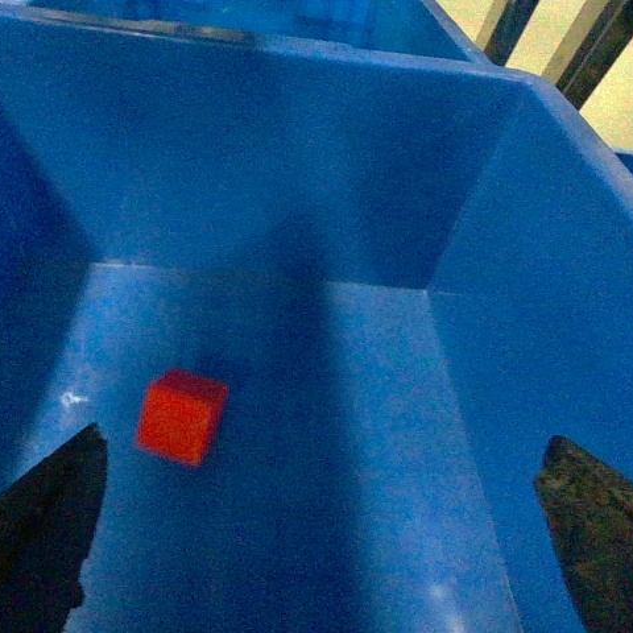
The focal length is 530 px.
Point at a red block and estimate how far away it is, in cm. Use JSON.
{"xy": [183, 402], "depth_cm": 26.8}
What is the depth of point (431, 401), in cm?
35.2
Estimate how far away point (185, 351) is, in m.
0.355
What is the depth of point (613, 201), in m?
0.228
